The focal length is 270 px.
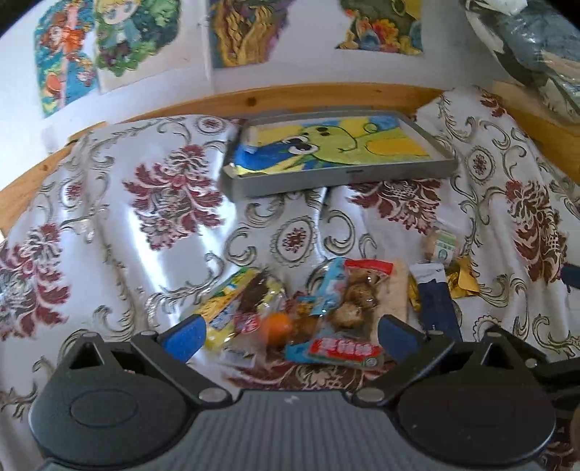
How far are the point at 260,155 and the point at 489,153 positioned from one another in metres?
0.413

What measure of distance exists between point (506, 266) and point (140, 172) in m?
0.535

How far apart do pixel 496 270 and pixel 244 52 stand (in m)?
0.649

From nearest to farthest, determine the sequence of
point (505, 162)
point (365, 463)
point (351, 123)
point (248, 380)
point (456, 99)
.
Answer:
point (365, 463)
point (248, 380)
point (505, 162)
point (456, 99)
point (351, 123)

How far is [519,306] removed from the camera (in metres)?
0.216

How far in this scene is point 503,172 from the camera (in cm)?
31.2

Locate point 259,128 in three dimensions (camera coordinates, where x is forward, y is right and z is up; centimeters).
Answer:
(54.0, -7.3, 26.9)

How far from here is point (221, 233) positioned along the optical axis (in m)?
0.367

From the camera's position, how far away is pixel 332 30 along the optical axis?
0.467 metres

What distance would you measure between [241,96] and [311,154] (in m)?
0.214

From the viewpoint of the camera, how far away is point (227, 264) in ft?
1.089

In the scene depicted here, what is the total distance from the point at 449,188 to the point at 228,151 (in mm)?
384

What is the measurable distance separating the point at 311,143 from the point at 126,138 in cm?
34.7

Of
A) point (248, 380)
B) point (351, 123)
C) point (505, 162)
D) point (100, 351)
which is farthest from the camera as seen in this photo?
point (351, 123)

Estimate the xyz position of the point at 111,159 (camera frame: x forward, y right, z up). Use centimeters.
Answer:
(34.3, -29.2, 15.0)

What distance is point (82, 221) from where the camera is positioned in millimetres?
303

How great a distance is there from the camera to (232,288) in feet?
0.978

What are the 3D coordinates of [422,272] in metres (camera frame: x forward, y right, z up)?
(0.300, 0.157, -0.025)

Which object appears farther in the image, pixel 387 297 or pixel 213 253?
pixel 213 253

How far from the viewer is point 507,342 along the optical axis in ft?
0.233

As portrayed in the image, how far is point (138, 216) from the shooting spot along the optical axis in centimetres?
31.6

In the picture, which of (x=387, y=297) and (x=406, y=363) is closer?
(x=406, y=363)

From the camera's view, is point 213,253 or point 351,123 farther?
point 351,123
